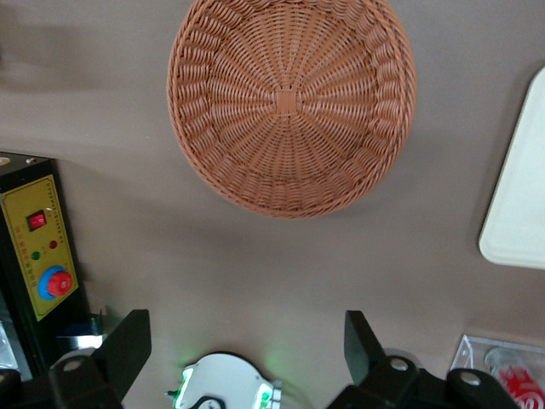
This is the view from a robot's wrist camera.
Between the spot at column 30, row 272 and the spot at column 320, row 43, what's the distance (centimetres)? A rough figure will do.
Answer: approx. 54 centimetres
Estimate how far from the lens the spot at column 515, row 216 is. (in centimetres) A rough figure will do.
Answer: approx. 44 centimetres
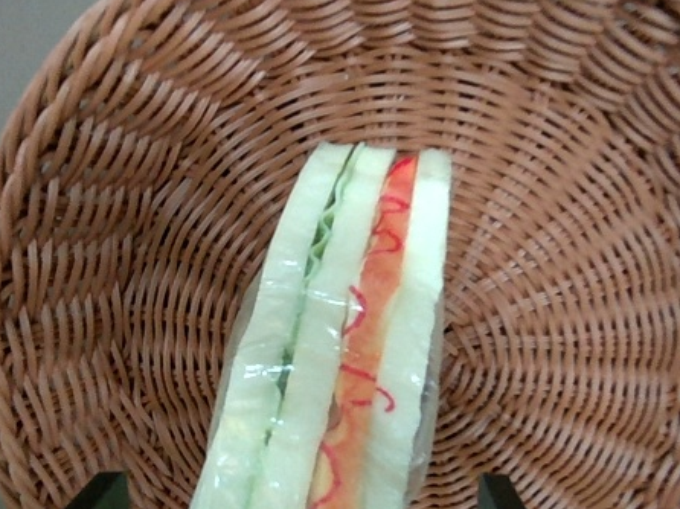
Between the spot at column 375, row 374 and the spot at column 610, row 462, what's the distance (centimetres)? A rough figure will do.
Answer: approx. 13 centimetres
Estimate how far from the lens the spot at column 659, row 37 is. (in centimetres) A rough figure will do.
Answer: approx. 17 centimetres
